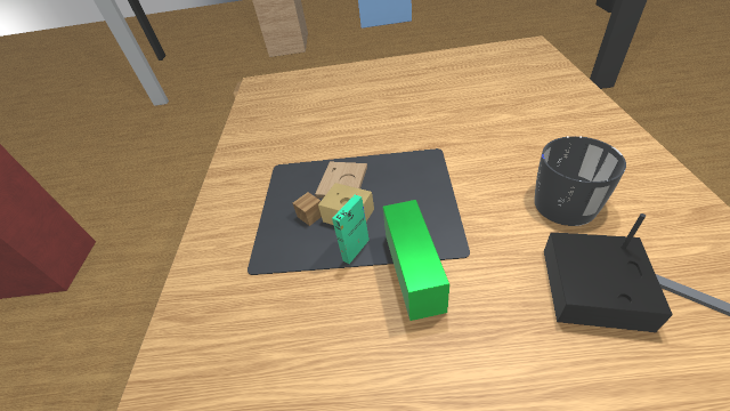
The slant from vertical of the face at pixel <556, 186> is 2°.
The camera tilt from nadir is 46°.
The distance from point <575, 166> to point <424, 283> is 329 mm.
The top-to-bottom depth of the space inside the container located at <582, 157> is 83 mm.
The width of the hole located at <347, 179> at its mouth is 28 mm.
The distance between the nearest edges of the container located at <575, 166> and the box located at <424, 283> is 180 mm.
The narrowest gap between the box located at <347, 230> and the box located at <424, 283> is 26 mm.
